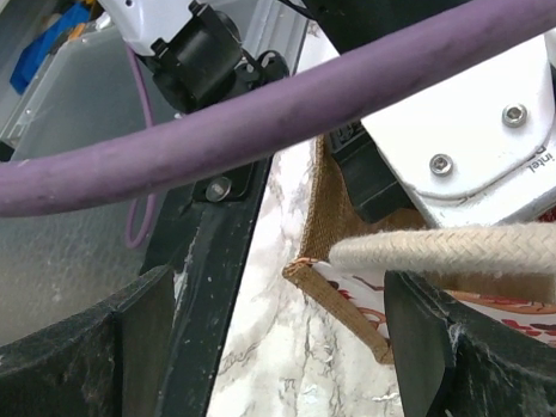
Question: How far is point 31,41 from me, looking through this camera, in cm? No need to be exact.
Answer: 243 cm

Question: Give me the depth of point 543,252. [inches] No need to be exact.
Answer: 3 in

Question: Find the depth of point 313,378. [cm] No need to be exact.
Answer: 35 cm

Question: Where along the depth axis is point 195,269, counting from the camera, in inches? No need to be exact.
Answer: 18 in

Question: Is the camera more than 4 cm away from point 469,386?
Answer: yes

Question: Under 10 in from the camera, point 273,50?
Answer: no

